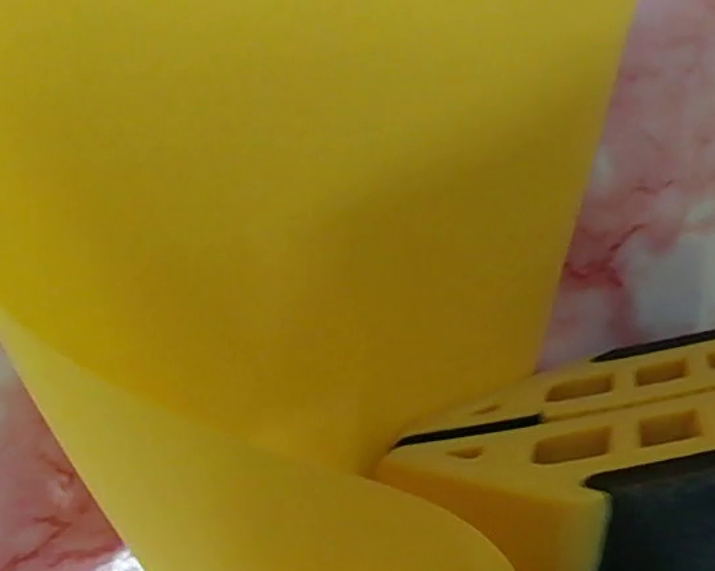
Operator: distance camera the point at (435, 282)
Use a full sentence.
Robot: The picture puts the point at (435, 282) at a depth of 0.12 m.
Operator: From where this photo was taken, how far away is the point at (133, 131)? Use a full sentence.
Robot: Judging by eye, the point at (133, 131) is 0.10 m from the camera.
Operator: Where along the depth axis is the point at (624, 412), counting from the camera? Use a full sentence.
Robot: Looking through the camera, the point at (624, 412) is about 0.11 m away.
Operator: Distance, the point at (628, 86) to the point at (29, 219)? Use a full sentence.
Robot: The 3D distance between the point at (628, 86) and the point at (29, 219) comes to 0.09 m.
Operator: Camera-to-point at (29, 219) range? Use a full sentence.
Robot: The depth at the point at (29, 219) is 0.10 m.
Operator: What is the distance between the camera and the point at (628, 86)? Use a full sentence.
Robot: The point at (628, 86) sits 0.14 m from the camera.
